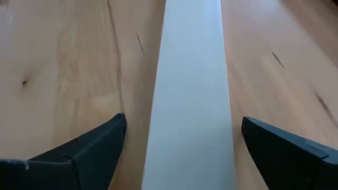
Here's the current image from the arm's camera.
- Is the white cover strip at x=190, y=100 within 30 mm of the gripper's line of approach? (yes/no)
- yes
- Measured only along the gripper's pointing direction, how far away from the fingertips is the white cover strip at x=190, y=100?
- 8 mm in the pointing direction.
